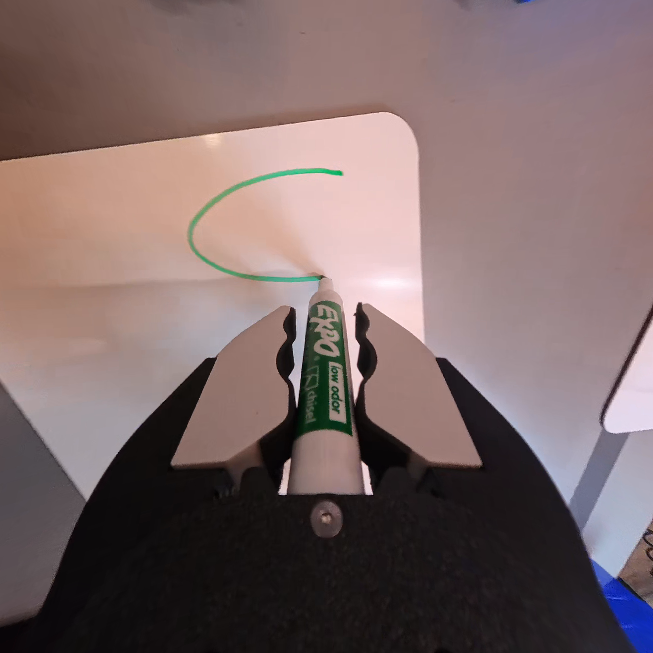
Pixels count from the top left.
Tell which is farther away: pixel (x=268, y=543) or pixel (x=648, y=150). pixel (x=648, y=150)
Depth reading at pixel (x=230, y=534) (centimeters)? 4.7 centimeters
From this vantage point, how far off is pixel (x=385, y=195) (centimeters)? 15.2 centimeters
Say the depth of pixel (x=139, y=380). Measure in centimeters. 15.2 centimeters
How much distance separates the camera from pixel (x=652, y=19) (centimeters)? 15.7 centimeters
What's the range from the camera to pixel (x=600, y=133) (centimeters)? 17.2 centimeters
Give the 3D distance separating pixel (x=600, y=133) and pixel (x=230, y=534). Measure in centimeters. 27.6 centimeters
